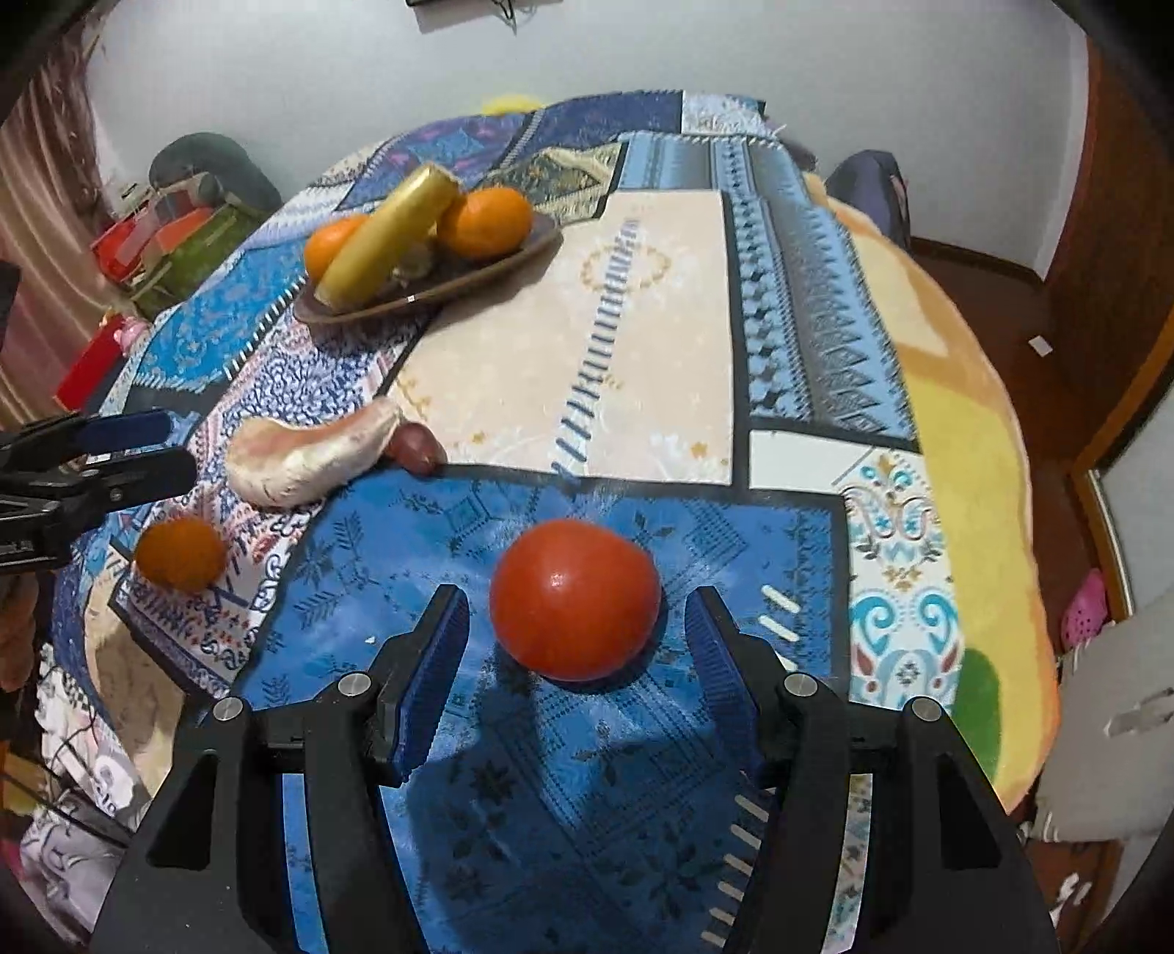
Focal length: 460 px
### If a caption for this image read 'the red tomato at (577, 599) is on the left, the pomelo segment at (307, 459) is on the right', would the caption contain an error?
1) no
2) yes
2

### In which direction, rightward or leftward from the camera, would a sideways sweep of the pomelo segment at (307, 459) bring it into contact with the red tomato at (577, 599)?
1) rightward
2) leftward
1

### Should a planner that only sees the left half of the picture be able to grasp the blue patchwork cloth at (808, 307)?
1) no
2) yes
1

